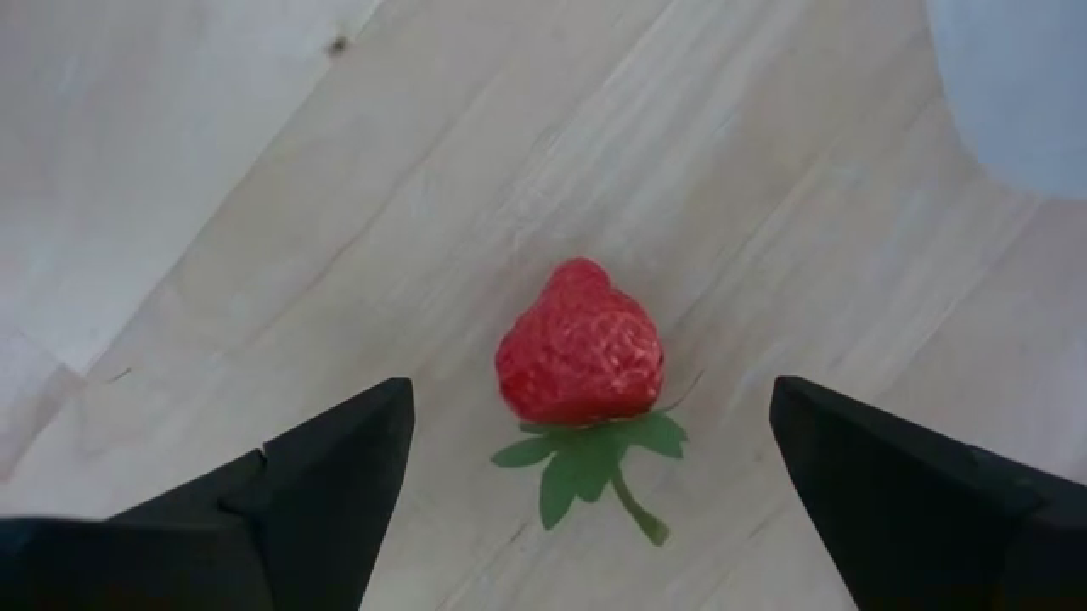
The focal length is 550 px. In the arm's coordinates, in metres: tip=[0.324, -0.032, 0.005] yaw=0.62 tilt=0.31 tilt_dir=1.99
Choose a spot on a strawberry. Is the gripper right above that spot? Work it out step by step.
Strawberry: pixel (578, 347)
Where the gripper would land: (598, 405)
Offset right in the image ≈ -0.006 m
Offset up in the image ≈ 0.013 m
Image right, in the arm's axes = (cos(yaw), sin(yaw)) = (cos(0.62), sin(0.62)) = (0.814, 0.581)
Image up, in the arm's axes = (-sin(yaw), cos(yaw)) = (-0.581, 0.814)
Move = offset right × image right + offset up × image up = -0.006 × (0.814, 0.581) + 0.013 × (-0.581, 0.814) = (-0.012, 0.007) m
New position = tip + move = (0.324, -0.032) + (-0.012, 0.007) = (0.312, -0.025) m
Distance to move = √((-0.012)² + 0.007²) = 0.014 m
Lined up (within 0.02 m)? 0.014 < 0.02, so yes
